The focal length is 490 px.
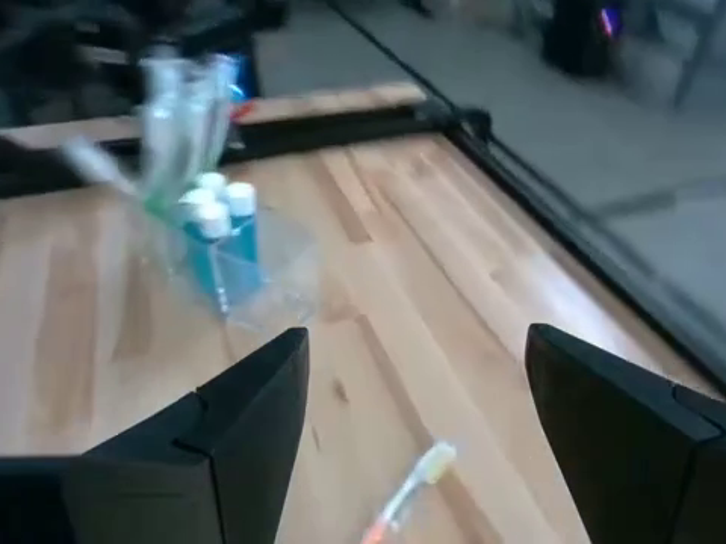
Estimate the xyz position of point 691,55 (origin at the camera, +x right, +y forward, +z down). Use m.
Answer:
(1.853, 2.674, -1.223)

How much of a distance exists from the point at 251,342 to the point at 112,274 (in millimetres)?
164

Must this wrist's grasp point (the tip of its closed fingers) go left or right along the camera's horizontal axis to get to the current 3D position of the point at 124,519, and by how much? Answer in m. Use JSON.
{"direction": "left", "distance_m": 0.036}

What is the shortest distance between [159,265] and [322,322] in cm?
17.6

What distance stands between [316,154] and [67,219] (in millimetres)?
297

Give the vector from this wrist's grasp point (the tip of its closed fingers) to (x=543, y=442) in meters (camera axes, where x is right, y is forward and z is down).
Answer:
(0.114, 0.236, 0.103)

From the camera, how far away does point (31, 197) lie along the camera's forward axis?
0.56 meters

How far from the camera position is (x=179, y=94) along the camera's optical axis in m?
0.35

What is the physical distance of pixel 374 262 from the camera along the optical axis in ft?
1.60

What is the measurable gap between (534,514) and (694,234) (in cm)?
203.4

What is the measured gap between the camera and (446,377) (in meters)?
0.39

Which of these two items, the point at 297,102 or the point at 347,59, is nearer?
the point at 297,102

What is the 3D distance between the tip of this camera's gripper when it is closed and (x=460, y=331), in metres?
0.32

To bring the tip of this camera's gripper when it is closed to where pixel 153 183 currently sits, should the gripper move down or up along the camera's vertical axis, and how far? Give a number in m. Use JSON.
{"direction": "up", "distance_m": 0.086}

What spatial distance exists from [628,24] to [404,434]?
11.523 feet

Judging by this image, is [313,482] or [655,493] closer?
[655,493]

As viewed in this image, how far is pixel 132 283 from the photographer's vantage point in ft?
1.51

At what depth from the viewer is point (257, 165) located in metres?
0.63

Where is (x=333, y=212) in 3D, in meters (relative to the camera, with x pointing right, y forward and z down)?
(-0.033, 0.554, -0.067)

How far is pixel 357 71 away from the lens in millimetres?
3129

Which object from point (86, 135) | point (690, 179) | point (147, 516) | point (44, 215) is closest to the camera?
point (147, 516)

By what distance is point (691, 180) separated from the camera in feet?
7.28

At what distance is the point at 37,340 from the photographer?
408 millimetres

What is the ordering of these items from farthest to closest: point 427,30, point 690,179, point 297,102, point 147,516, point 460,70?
1. point 427,30
2. point 460,70
3. point 690,179
4. point 297,102
5. point 147,516

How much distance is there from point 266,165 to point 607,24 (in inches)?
121.14

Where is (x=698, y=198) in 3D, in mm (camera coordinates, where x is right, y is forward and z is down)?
(1482, 2108, -325)

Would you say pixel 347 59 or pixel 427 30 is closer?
pixel 347 59
